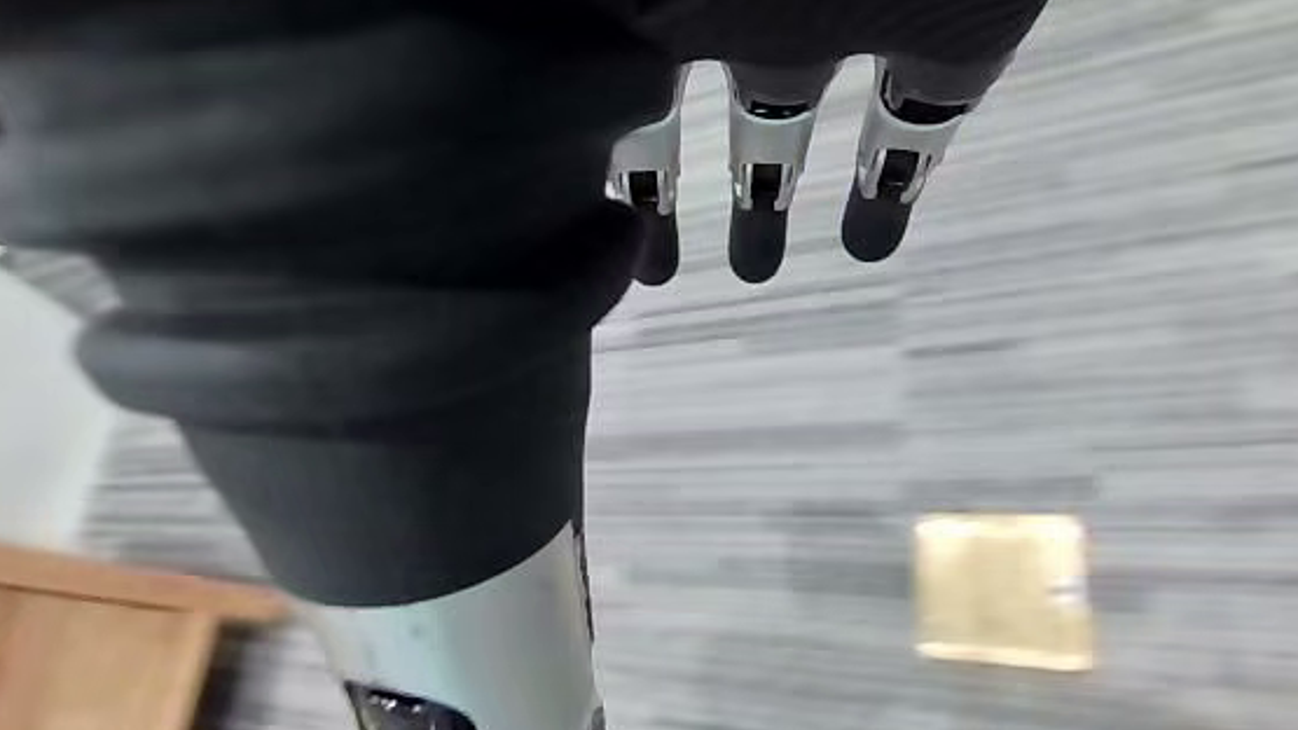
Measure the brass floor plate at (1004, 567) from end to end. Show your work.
True size ≈ 10.8 cm
Opposite edges: (1004, 515), (1004, 663)
Size in pixels = 663 - 515 = 148 px
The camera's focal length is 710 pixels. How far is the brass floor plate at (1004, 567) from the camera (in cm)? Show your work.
Depth = focal length * true size / size in pixels = 710 * 10.8 / 148 = 51.8 cm
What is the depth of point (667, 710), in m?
0.592
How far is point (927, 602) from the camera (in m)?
0.546
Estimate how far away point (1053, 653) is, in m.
0.501
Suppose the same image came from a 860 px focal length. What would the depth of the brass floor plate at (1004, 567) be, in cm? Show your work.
Depth = focal length * true size / size in pixels = 860 * 10.8 / 148 = 62.8 cm
